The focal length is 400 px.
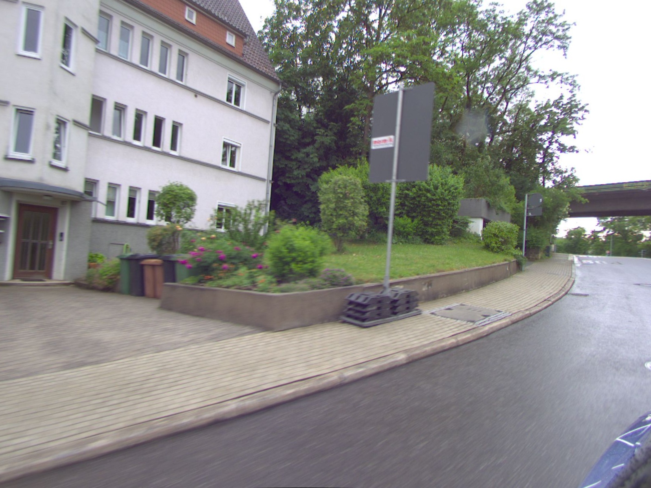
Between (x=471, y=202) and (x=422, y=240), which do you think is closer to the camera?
(x=422, y=240)

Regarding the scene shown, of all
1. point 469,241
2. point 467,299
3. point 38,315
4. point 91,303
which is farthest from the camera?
point 469,241

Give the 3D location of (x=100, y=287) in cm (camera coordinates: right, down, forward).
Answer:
(-617, 115, 1077)

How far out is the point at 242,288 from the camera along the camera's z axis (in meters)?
6.90

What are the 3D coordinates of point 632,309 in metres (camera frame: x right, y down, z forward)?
(6.86, 1.40, 9.42)

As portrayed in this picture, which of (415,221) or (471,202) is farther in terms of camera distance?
(471,202)

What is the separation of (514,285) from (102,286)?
11853 millimetres

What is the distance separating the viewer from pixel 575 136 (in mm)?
40451

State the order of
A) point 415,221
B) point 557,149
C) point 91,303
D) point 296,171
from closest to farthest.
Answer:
point 91,303 → point 415,221 → point 296,171 → point 557,149

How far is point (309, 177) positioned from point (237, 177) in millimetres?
6182

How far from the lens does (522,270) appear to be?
16675mm

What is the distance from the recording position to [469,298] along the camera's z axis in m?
9.53

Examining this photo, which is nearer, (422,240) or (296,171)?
(422,240)

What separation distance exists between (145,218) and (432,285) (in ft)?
38.4

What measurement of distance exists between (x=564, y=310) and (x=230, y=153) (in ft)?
49.4

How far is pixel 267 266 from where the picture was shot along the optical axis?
8552mm

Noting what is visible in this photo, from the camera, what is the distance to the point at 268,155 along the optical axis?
68.6 feet

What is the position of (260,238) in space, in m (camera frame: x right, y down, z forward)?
(-1.56, -0.12, 9.58)

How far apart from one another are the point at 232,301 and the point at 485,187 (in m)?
17.1

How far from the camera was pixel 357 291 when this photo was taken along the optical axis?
681cm

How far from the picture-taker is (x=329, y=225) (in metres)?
12.9

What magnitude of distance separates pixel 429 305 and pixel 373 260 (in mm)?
2203

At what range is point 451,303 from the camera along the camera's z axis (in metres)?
8.82
